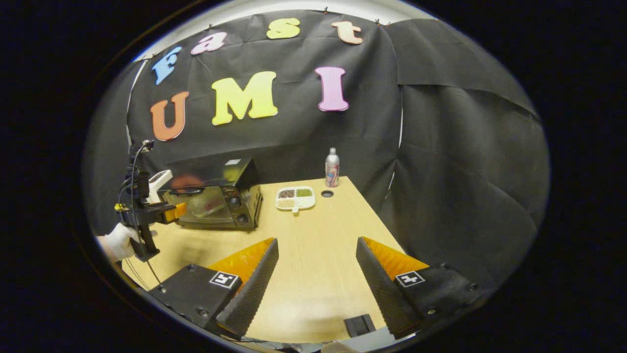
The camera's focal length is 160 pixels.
Query: Estimate the distance that separates the spot at pixel (371, 190) and the spot at pixel (398, 138). Give it in centimetres. Round it. Digits only.
Result: 42
Query: Which is the more faraway one, the spot at pixel (266, 231) or the spot at pixel (351, 85)?
Result: spot at pixel (351, 85)
Query: At what distance from the camera does the spot at pixel (398, 138) appear, in centimetres? Round it. Digits only.
Result: 83
Query: At what distance from the camera does the spot at pixel (371, 190) appear, in centimetres? Round it. Digits only.
Result: 96
Query: Could you figure out which of the spot at pixel (277, 194) and the spot at pixel (394, 199) is farther away?
Result: spot at pixel (394, 199)
Query: How far off is the spot at pixel (336, 64) from whoever took this picture, in centimetres? Round it. Digits only.
Result: 60
Query: Checking: how far is the spot at pixel (351, 85) from the spot at pixel (394, 199), in centimetres? Round it. Digits only.
Result: 85
